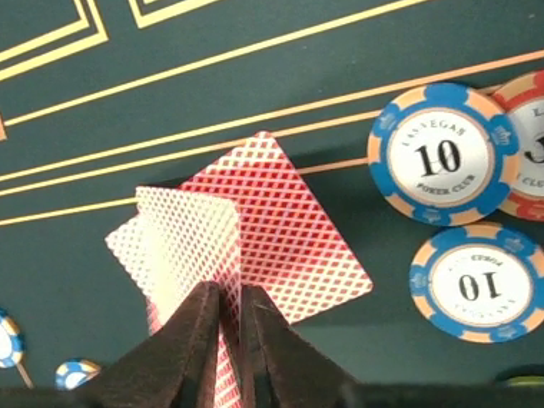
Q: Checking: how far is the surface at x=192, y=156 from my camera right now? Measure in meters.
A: Its depth is about 0.190 meters.
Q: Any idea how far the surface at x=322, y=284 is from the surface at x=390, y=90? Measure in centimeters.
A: Around 6.8 centimeters, point to point.
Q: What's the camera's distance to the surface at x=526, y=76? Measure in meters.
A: Approximately 0.142 meters.
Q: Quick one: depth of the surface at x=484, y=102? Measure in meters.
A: It's 0.145 meters away.
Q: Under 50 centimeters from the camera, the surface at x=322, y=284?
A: yes
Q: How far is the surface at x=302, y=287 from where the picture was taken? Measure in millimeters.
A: Around 192 millimeters.
